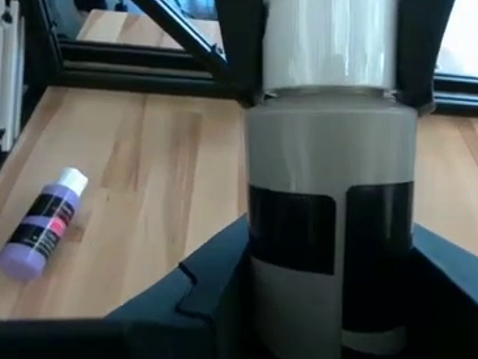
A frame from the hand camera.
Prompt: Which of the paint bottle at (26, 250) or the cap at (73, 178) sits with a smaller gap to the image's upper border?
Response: the cap

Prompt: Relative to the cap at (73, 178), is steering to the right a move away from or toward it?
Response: away from

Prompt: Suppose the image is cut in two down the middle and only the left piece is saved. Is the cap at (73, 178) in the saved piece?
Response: yes

